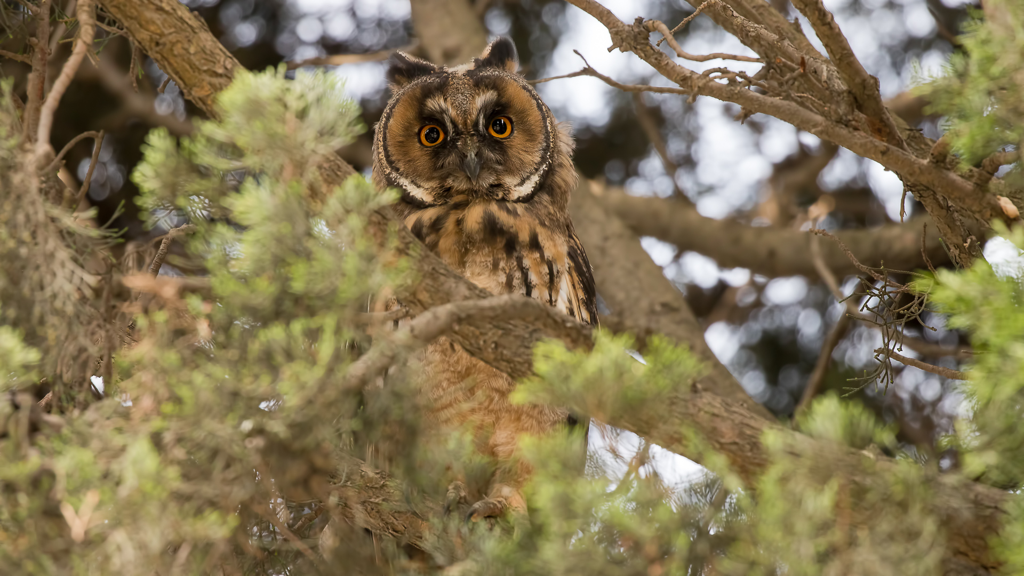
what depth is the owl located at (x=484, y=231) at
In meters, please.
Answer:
0.687
